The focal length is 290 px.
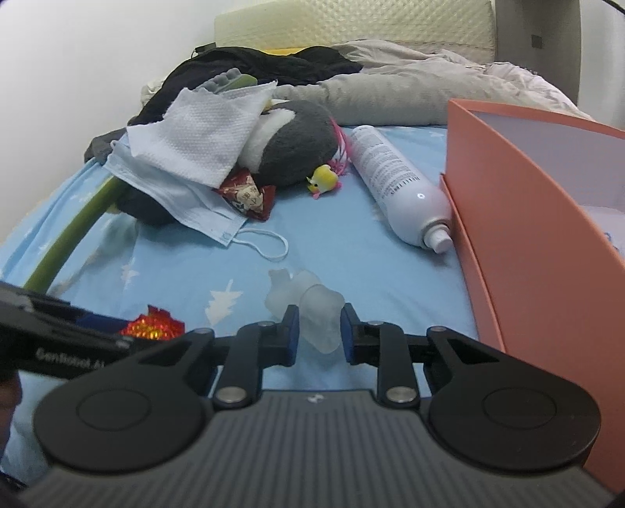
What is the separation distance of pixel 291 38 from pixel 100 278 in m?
1.800

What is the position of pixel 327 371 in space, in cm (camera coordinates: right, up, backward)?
(0.6, -8.0, -16.7)

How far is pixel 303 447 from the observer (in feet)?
0.131

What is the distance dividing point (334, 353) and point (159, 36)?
7.591ft

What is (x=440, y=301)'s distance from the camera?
0.200 meters

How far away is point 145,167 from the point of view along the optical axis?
0.258 metres

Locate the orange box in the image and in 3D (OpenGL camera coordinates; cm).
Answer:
(520, 219), at (10.3, 1.1, -12.1)

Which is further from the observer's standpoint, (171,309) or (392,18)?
(392,18)

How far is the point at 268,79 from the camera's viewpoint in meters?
0.539

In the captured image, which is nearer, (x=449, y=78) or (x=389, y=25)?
(x=449, y=78)

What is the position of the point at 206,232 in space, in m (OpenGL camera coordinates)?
(-0.115, 0.010, -0.284)

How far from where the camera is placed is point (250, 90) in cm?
30.4

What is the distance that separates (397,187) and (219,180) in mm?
185

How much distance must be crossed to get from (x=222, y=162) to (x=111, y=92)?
1655 millimetres

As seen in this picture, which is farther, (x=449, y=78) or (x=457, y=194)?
(x=449, y=78)

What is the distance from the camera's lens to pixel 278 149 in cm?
31.1

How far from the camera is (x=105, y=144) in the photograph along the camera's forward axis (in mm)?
736

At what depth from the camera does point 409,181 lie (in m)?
0.247
